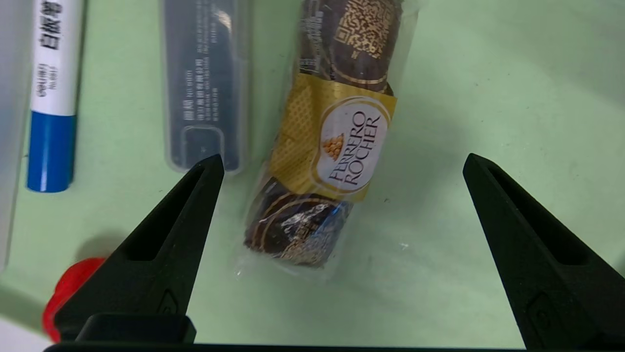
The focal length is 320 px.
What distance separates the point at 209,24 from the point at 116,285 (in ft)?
0.359

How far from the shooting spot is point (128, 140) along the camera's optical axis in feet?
0.504

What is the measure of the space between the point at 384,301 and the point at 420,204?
0.052 metres

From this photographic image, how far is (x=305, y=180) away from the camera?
117 mm

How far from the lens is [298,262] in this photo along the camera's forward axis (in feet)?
0.426

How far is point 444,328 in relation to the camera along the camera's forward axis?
0.158 metres

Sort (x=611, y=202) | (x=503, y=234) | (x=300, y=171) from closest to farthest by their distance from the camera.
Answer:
(x=503, y=234) < (x=300, y=171) < (x=611, y=202)

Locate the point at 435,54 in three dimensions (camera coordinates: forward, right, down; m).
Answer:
(0.137, 0.052, -0.055)

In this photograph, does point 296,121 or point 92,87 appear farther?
point 92,87

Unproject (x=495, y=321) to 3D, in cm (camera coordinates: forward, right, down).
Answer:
(15.5, 8.9, 7.0)

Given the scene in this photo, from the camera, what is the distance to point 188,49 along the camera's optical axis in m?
0.135

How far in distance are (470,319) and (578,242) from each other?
9.2 centimetres

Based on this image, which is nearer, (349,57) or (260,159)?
(349,57)

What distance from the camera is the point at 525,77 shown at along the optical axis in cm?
13.6

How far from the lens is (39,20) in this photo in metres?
0.133

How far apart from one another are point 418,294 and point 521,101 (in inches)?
3.96

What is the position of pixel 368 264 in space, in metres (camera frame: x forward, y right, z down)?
(0.156, 0.026, 0.041)

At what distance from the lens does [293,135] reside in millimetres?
121

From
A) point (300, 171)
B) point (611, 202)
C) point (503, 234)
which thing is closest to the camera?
point (503, 234)

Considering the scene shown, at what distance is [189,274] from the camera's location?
0.093m

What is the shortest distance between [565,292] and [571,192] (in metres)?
0.095

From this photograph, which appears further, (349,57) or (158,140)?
(158,140)

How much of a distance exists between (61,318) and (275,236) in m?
0.072
